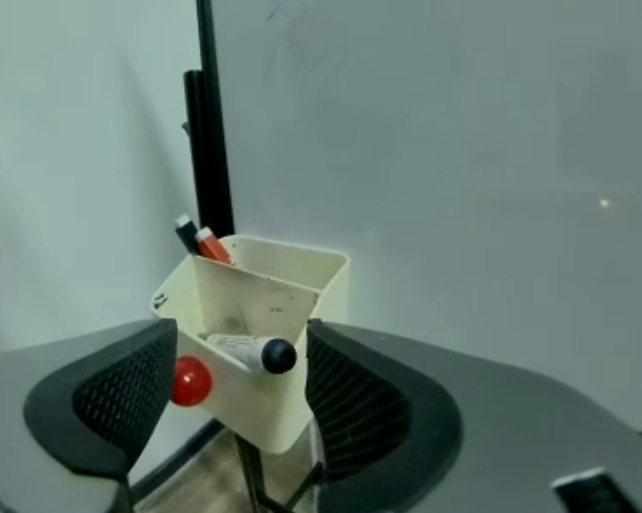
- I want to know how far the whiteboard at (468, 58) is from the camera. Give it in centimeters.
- Looks like 12.0 cm.
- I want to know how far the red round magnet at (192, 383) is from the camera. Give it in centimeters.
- Looks like 13.7 cm.
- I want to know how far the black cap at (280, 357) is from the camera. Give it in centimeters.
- Looks like 11.4 cm.
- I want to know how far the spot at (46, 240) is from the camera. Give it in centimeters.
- Looks like 34.9 cm.
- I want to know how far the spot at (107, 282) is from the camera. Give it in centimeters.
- Looks like 49.4 cm.
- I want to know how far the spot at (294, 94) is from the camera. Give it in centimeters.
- Looks like 16.7 cm.
